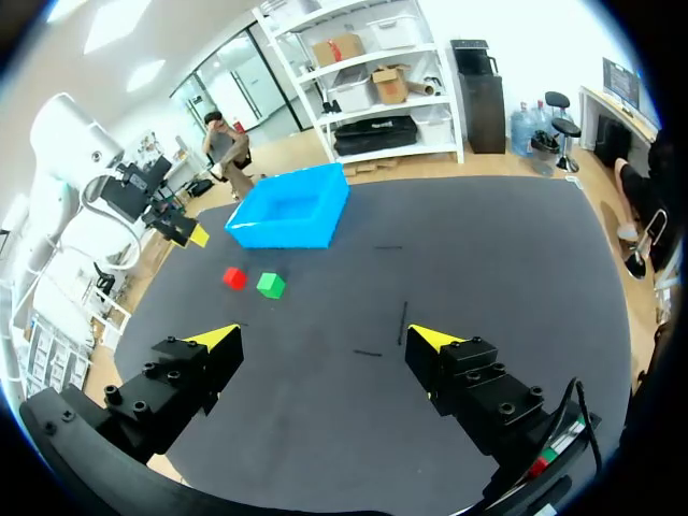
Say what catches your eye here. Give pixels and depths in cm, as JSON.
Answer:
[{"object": "red cube", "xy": [233, 277], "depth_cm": 39.8}]

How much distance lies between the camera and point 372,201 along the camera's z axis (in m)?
0.433

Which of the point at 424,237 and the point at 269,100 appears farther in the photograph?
the point at 269,100

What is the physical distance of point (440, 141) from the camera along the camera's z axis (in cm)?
149.5

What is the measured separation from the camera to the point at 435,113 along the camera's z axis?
144.9 centimetres

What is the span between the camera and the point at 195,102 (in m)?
3.312

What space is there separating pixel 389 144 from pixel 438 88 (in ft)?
2.125

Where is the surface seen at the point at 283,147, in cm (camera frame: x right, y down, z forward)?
(-74.9, -158.8, 321.8)

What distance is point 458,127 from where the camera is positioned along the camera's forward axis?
4.353 ft

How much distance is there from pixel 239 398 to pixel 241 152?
2253 millimetres

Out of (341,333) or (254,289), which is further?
(254,289)

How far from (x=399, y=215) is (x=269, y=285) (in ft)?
0.809

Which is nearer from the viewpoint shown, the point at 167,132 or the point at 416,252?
the point at 416,252

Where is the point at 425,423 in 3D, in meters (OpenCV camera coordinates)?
(0.097, 0.180, 0.171)

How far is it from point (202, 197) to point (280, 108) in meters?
2.071

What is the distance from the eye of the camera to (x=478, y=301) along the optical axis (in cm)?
23.3

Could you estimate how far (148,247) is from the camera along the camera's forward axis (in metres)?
2.506

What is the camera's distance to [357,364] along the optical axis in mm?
246
